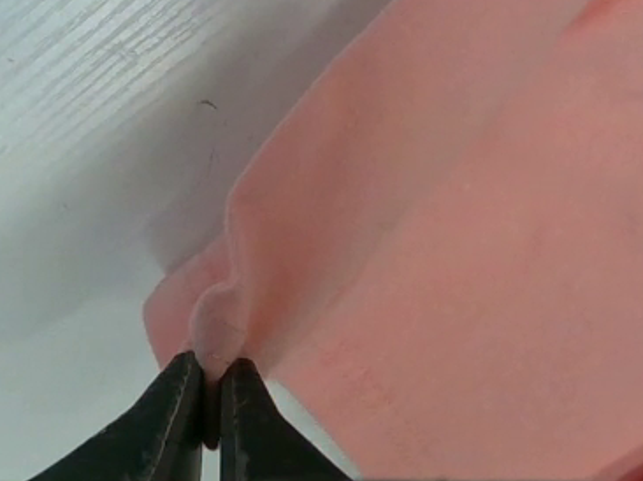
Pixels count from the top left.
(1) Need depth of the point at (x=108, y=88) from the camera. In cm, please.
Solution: Roughly 19.1cm
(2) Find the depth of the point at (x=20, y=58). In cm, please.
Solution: Roughly 18.6cm
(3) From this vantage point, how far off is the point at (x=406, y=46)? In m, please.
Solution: Roughly 0.194m
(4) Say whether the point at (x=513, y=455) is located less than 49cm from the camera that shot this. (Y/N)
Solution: Y
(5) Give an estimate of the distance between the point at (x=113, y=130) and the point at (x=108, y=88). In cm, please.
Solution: Roughly 1.2cm
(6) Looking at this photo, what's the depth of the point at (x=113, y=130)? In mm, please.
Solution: Roughly 195mm
